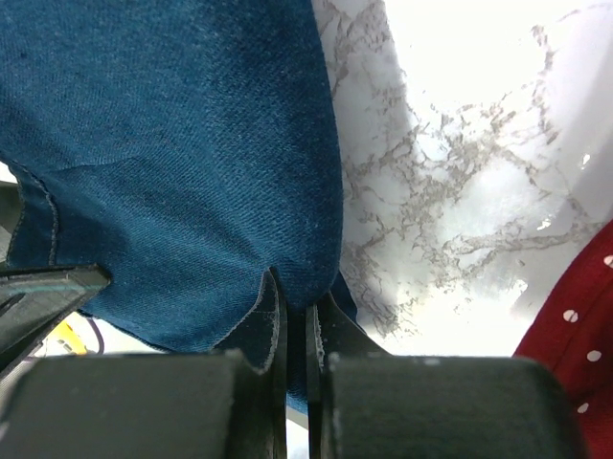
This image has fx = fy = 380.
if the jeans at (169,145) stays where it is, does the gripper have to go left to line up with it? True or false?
True
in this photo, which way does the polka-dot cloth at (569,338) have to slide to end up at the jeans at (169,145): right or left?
Left
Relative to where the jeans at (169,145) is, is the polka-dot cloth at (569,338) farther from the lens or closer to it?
Closer
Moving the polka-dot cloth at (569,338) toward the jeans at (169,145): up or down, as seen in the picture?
Up
